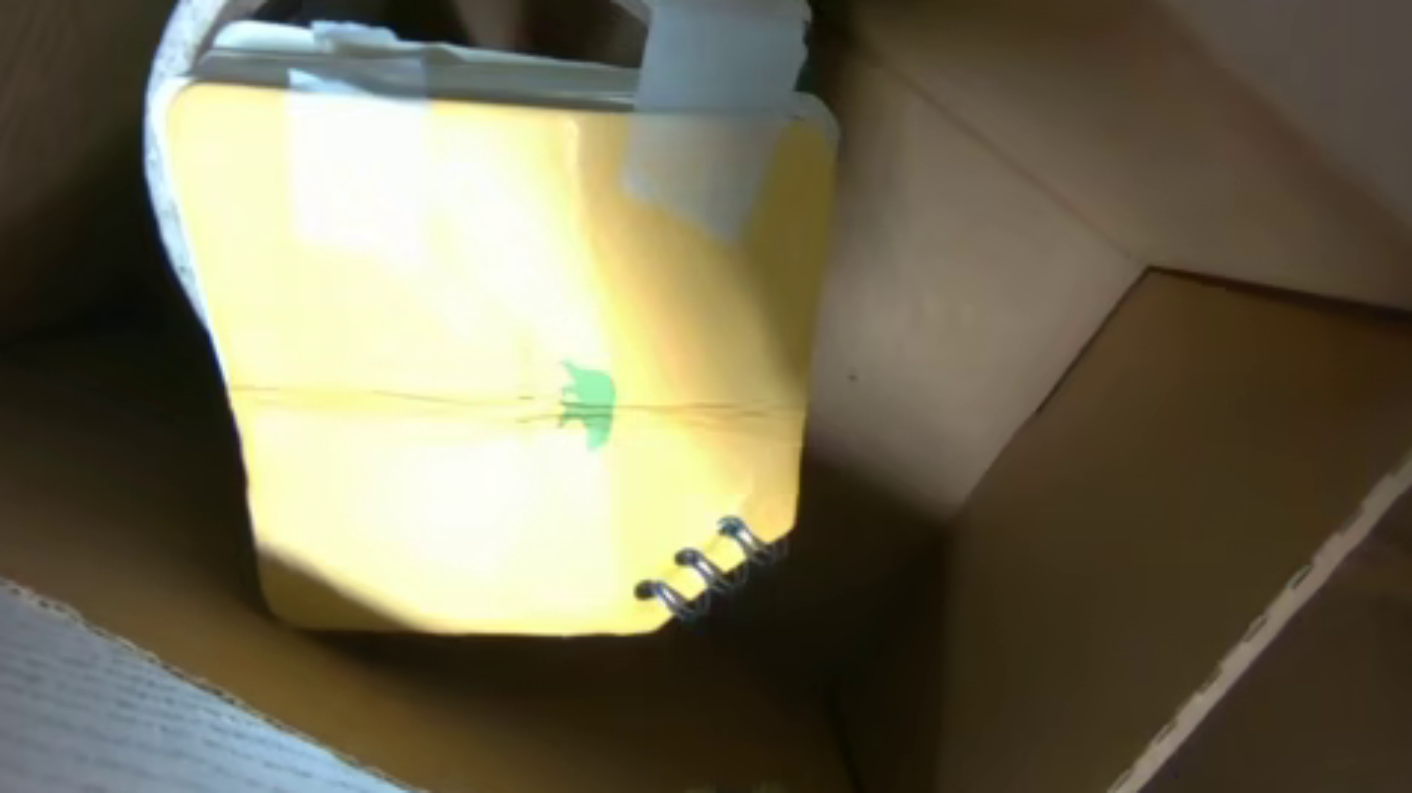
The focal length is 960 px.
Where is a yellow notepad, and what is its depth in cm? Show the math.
Location: (510, 344)
Opposite edges: (220, 352), (807, 391)
Span in pixels = sqrt((807 - 220)^2 + (391 - 352)^2) = 588 px
Physical span: about 7.9 cm
Depth = focal length * physical span / span in pixels = 960 * 7.9 / 588 = 12.9 cm
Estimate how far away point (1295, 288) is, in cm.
16.8
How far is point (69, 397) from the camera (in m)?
0.16
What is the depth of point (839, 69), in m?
0.20
